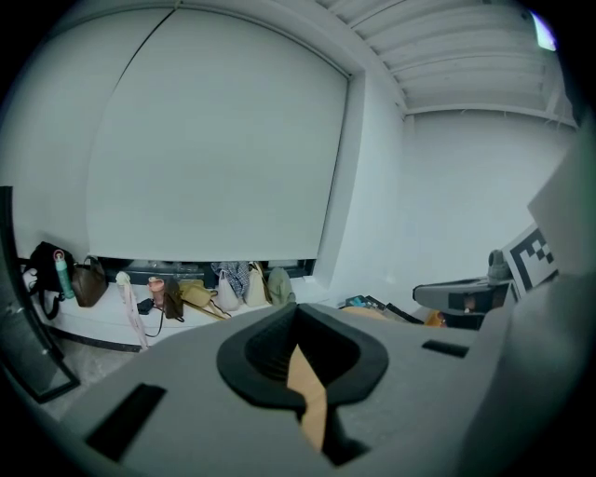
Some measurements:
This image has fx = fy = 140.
- greater camera distance (the point at 354,175, the point at 419,236): The point at 419,236
- larger camera distance the point at 350,200 or the point at 261,223: The point at 350,200
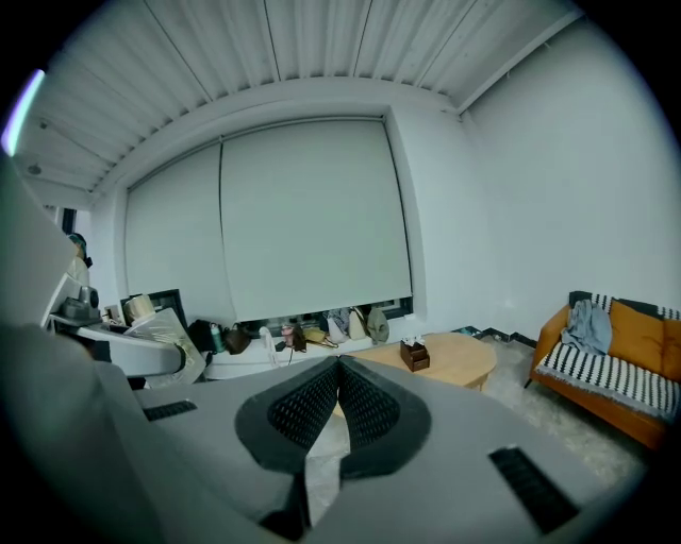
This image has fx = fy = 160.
- greater camera distance (the point at 363,207, the point at 433,363): The point at 363,207
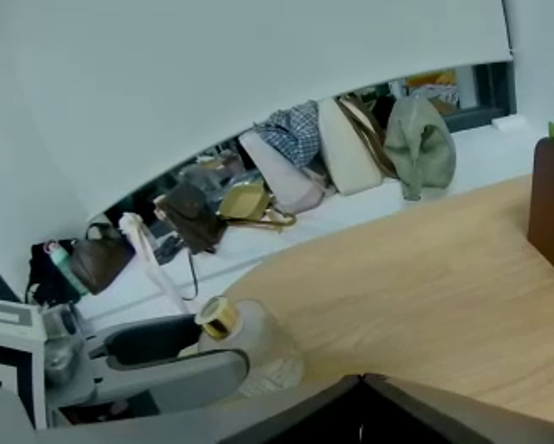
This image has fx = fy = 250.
- greater camera distance (the point at 379,110, the point at 526,34): The point at 379,110
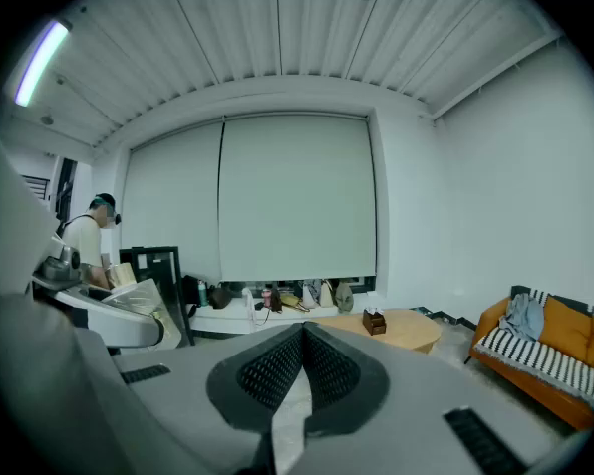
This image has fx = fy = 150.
- greater camera distance (the point at 249,331, the point at 354,153): The point at 354,153
